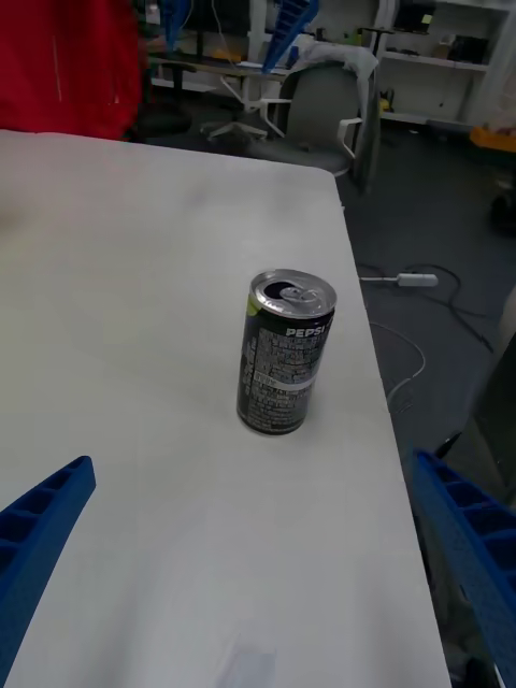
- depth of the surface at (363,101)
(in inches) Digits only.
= 88.1
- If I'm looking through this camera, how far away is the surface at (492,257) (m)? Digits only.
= 2.552
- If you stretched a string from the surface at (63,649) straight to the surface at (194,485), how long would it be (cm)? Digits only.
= 9.9
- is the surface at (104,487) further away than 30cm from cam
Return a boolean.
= False
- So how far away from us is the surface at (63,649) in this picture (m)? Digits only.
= 0.185
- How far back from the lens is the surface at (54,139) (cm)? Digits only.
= 80.7
